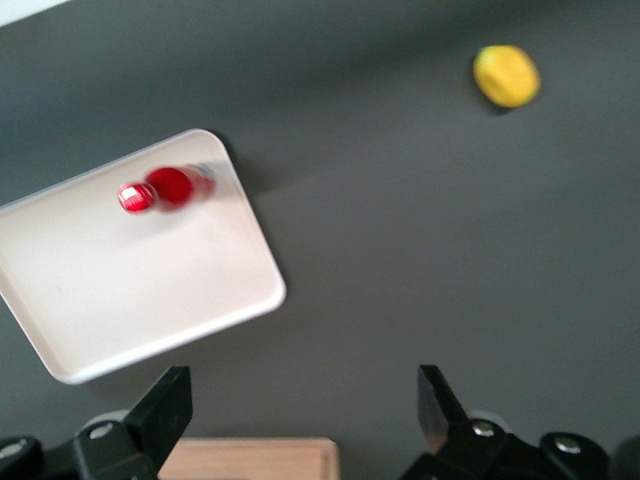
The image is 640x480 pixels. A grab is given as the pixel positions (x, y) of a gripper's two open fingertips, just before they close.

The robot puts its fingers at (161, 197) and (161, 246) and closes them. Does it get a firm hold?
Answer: No

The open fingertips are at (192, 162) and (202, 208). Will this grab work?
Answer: No

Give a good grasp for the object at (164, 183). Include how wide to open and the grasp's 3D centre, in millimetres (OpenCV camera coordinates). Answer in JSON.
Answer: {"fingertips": [[149, 168], [163, 218]], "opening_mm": 49, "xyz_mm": [-160, -45, 366]}

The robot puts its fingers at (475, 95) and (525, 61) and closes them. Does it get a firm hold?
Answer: Yes

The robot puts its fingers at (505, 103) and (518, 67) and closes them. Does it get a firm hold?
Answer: No

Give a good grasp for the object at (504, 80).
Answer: [[471, 98], [531, 62]]

